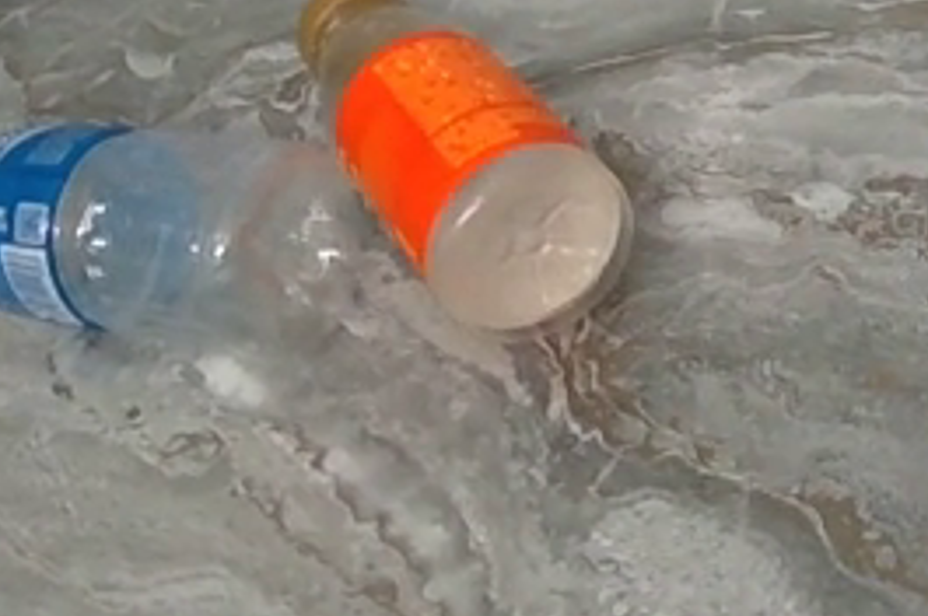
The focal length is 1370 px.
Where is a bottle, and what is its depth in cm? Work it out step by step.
Position in the image: (495, 197)
Opposite edges: (381, 221), (523, 80)
Span in the image = sqrt((523 - 381)^2 + (221 - 80)^2) = 200 px
Actual span ≈ 5.6 cm
Depth = focal length * actual span / span in the image = 1370 * 5.6 / 200 = 38.4 cm
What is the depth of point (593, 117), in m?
0.446
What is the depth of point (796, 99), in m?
0.424
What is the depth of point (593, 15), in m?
0.478
